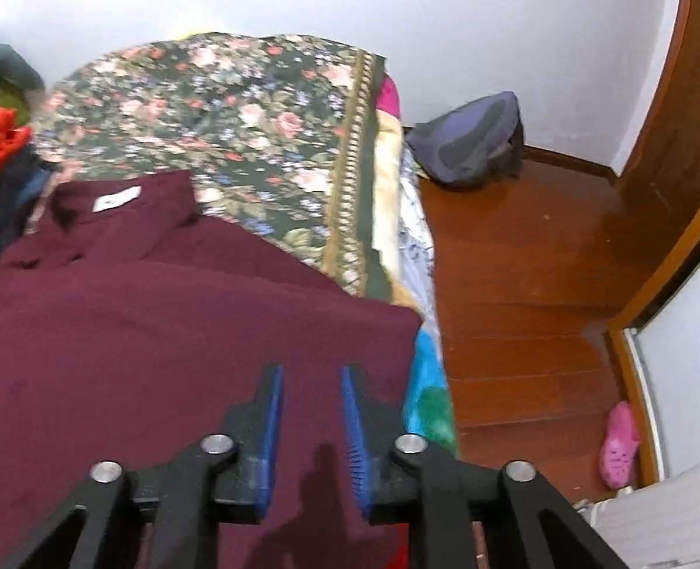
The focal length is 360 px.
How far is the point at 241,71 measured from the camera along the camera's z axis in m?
0.547

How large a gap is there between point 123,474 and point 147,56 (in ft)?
2.666

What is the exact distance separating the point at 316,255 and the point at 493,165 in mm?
1205

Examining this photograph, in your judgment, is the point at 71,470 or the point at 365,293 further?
the point at 365,293

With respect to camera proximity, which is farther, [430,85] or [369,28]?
[430,85]

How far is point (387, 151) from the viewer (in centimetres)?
60.0

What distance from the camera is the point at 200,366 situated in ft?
0.652

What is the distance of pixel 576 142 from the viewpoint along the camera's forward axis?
57.38 inches

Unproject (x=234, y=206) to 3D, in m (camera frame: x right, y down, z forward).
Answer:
(-0.108, -0.074, 0.322)

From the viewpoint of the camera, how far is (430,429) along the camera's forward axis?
25.1cm

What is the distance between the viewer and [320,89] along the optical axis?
583 mm

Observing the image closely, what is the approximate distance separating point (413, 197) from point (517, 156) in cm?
98.1

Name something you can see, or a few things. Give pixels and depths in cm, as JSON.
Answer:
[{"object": "floral bedspread", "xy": [224, 114], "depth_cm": 55.4}, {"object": "maroon button-up shirt", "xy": [131, 356], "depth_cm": 19.3}]

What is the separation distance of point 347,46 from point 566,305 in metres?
0.964

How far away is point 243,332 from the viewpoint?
0.215 meters

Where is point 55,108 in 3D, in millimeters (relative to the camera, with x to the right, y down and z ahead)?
(-576, -361, 476)

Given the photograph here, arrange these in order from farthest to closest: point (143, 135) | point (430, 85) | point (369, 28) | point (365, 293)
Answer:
point (430, 85), point (369, 28), point (143, 135), point (365, 293)

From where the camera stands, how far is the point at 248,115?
566mm
